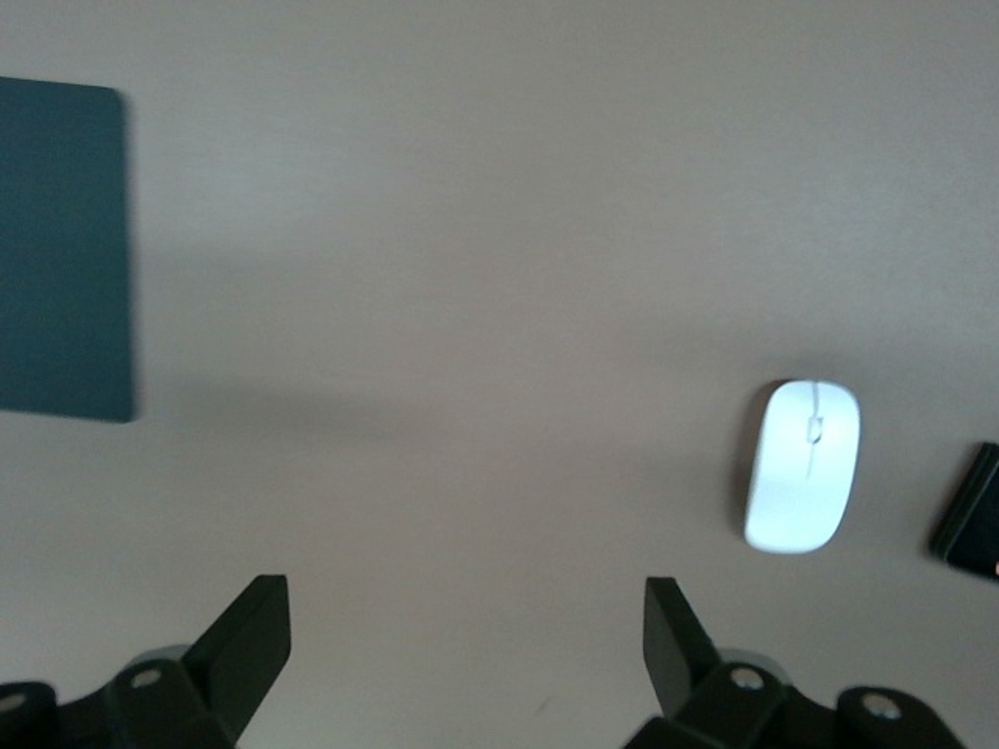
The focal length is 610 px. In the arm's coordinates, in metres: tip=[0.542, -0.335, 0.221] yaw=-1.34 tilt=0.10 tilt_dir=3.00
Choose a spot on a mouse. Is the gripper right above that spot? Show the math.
Mouse: pixel (803, 467)
Going straight down, the gripper lands at: (500, 416)
Error right in the picture ≈ 0.180 m
Error up in the picture ≈ -0.028 m
Picture right, in the arm's axes = (cos(yaw), sin(yaw)) = (cos(-1.34), sin(-1.34)) = (0.229, -0.973)
Picture up, in the arm's axes = (-sin(yaw), cos(yaw)) = (0.973, 0.229)
Move = error right × picture right + error up × picture up = 0.180 × (0.229, -0.973) + (-0.028) × (0.973, 0.229) = (0.014, -0.182) m
Goal = tip + move = (0.542, -0.335) + (0.014, -0.182) = (0.556, -0.517) m
Distance to move = √(0.014² + (-0.182)²) = 0.183 m
Lined up (within 0.02 m)? 0.183 ≥ 0.02, so no
